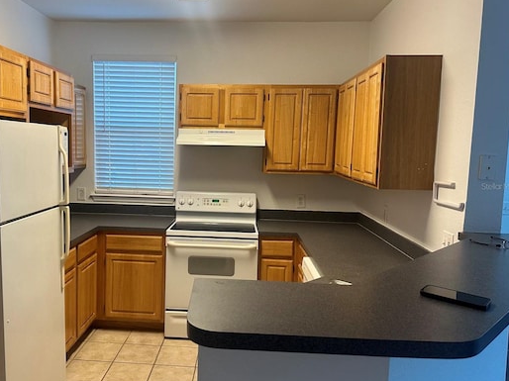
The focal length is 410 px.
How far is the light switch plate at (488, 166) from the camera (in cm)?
186.8
